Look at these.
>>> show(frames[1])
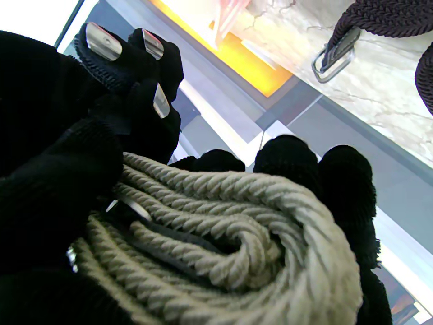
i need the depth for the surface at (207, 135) 51.4 cm.
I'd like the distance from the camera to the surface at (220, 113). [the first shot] 51.8 cm.
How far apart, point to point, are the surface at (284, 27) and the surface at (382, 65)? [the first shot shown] 14.9 cm.
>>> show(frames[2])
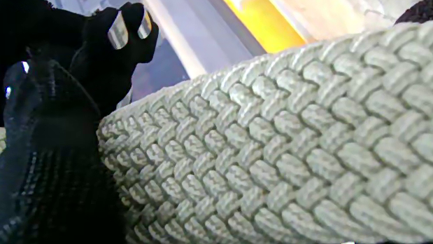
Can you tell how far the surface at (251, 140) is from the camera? 7.0 cm.
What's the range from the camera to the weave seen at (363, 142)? 6.0 cm.
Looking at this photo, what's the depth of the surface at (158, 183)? 7.9 cm.
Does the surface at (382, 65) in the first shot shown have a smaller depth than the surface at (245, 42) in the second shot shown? Yep.
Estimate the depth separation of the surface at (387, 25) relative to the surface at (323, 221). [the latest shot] 24.9 cm.
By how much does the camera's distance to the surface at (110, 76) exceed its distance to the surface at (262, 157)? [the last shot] 8.0 cm.
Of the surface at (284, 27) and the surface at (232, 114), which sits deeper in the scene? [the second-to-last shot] The surface at (232, 114).
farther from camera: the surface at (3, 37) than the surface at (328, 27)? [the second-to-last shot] Nope.
